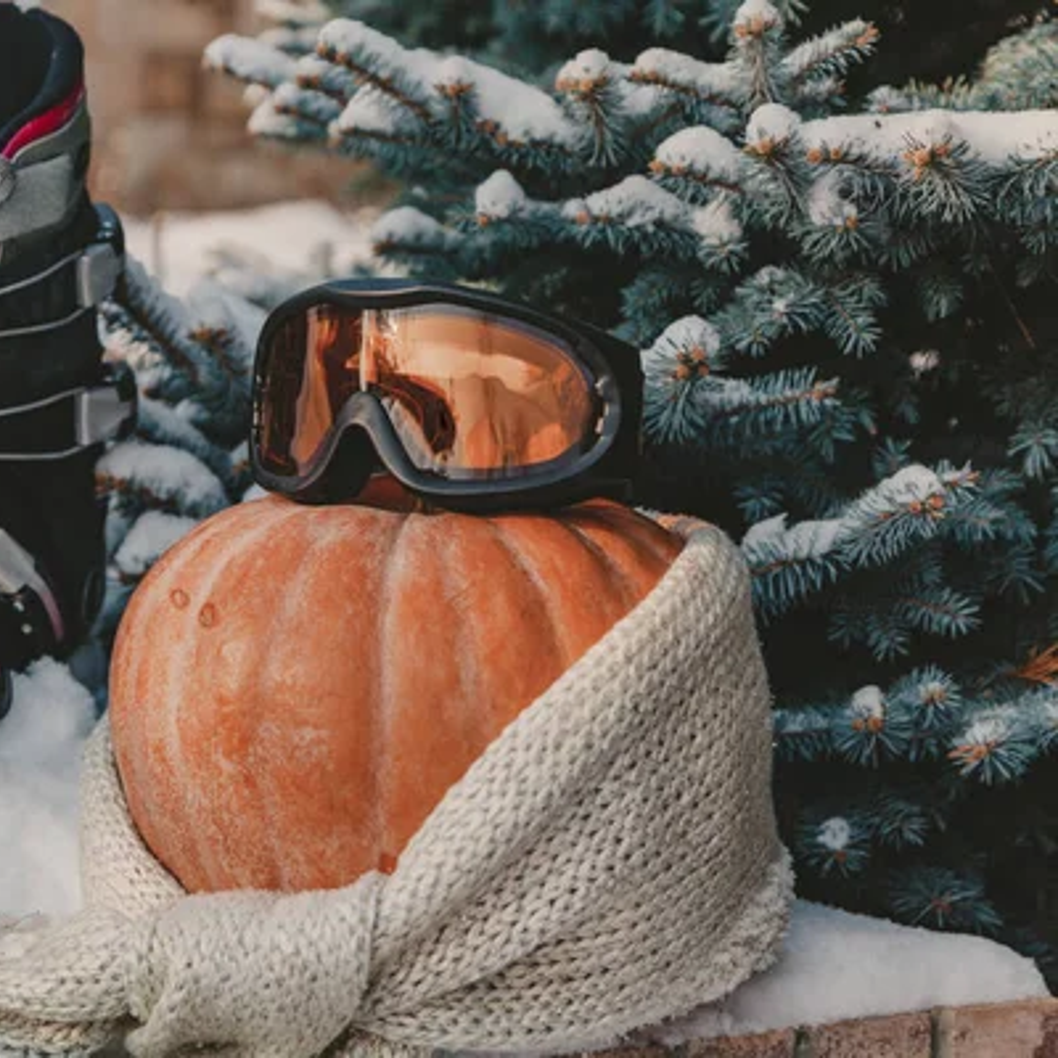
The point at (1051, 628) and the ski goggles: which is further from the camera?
The point at (1051, 628).
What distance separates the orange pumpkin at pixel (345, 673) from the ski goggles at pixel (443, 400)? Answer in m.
0.15 meters.
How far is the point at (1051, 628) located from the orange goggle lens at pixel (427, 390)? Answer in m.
0.42 meters.
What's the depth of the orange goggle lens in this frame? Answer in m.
1.17 meters.
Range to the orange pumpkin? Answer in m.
1.09 meters.
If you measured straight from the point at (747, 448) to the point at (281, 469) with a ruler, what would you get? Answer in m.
0.30 meters.
